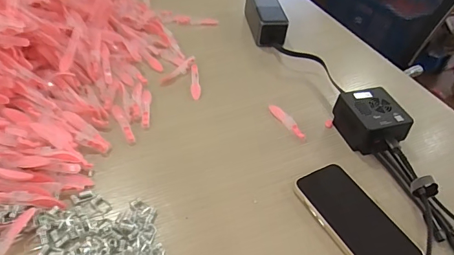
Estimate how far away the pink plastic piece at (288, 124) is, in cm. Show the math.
Edges: (270, 105), (304, 137)
Real span: about 6.8 cm
Span in the image = sqrt((304 - 270)^2 + (137 - 105)^2) = 47 px
Focal length: about 380 px
Distance = focal length * real span / span in the image = 380 * 6.8 / 47 = 55.0 cm
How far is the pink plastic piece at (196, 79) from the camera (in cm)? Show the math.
Edges: (195, 63), (195, 100)
Real span: about 5.6 cm
Span in the image = 100 - 63 = 37 px
Distance = focal length * real span / span in the image = 380 * 5.6 / 37 = 57.5 cm
